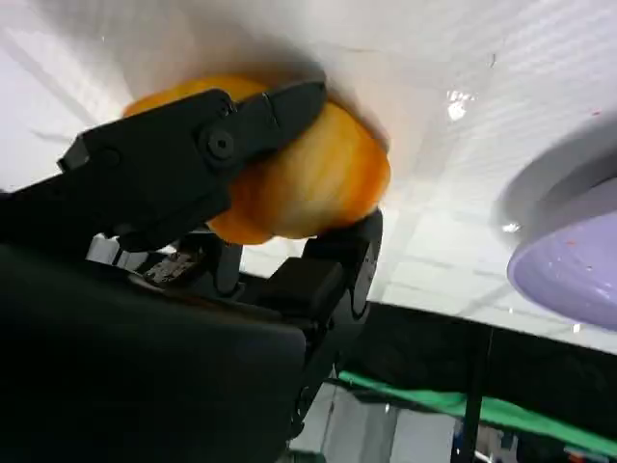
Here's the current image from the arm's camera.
In this image, the depth of point (x=173, y=120) is roughly 76 mm.
In this image, the depth of point (x=548, y=333) is roughly 390 mm.
In this image, the depth of point (x=355, y=89) is roughly 124 mm.
In this image, the depth of point (x=9, y=171) is roughly 338 mm.
In this image, the depth of point (x=589, y=150) is roughly 121 mm.
